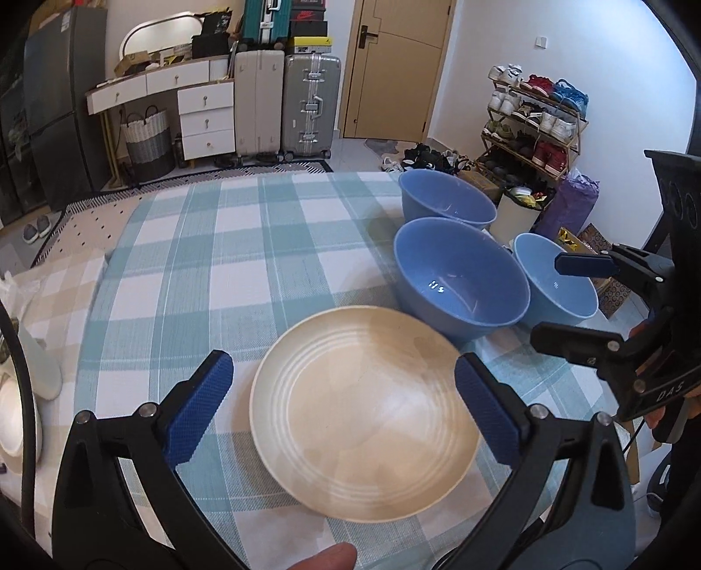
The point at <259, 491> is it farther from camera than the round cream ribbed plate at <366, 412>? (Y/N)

N.

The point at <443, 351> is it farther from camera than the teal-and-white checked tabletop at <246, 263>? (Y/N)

N.

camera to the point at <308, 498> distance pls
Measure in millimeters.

About 174 mm.

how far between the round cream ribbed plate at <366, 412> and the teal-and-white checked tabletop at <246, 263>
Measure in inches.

About 11.7 in.

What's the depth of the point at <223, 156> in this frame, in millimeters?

About 1896 mm.

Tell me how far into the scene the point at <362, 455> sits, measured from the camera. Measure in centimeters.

About 23.0 cm.

